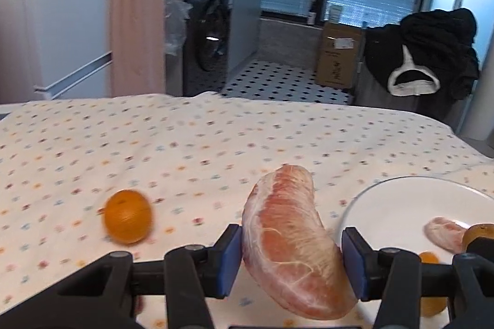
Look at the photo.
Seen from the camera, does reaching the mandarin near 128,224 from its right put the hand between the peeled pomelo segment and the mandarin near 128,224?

yes

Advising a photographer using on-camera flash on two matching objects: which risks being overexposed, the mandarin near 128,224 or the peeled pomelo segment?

the peeled pomelo segment

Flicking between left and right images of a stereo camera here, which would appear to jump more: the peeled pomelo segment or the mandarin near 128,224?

the peeled pomelo segment

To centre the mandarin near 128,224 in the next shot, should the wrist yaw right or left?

left

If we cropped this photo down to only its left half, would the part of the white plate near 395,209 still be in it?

no

